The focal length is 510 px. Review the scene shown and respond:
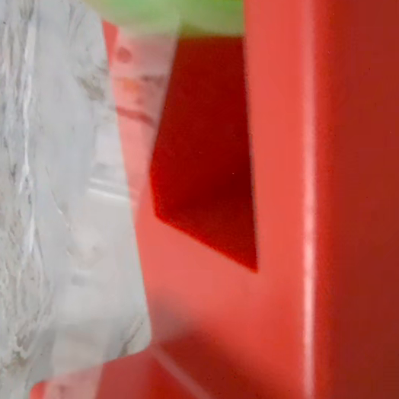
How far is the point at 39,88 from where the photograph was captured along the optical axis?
0.347 m

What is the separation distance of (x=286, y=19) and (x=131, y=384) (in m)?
0.064

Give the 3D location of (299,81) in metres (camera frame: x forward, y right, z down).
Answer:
(0.050, 0.010, -0.010)

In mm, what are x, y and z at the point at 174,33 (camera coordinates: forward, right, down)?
(70, -2, -19)

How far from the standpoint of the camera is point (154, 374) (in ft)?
0.301

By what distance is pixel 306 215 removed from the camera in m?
0.054

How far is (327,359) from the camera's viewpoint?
0.058 metres

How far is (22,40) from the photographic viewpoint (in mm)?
389

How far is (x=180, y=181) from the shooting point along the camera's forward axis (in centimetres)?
8.9

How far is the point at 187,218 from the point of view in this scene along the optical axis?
0.085m

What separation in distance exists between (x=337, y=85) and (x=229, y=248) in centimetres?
3.0

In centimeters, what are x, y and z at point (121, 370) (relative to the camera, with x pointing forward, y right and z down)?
(9.4, -1.4, 3.0)

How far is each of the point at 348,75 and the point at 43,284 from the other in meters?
0.293

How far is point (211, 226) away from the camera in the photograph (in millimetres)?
81

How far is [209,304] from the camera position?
0.077 meters
